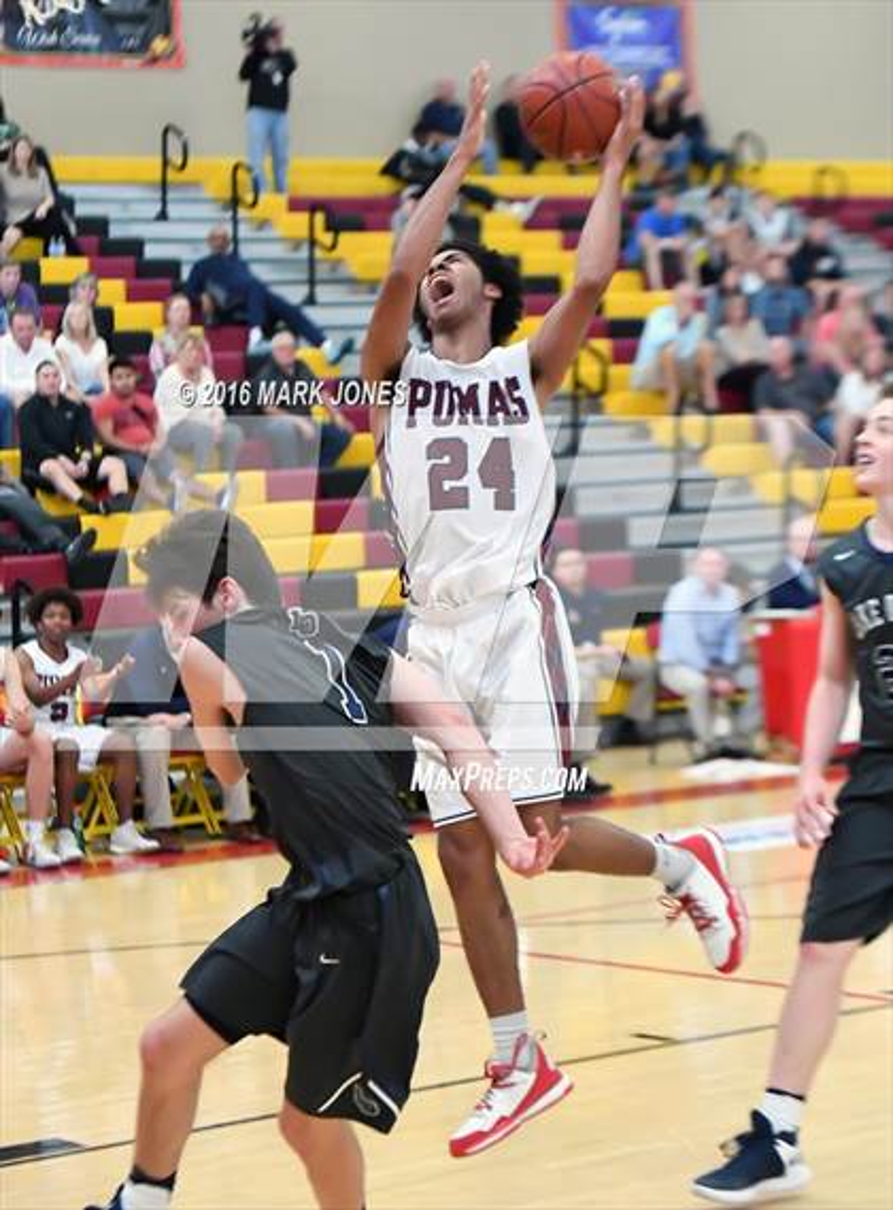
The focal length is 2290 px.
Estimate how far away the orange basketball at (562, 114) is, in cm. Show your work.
Endpoints: (568, 52), (568, 162)
Actual size ≈ 29.8 cm
Size in pixels = 162 - 52 = 110 px
Distance from the camera = focal length × actual size / size in pixels = 2290 × 29.8 / 110 = 620.4 cm
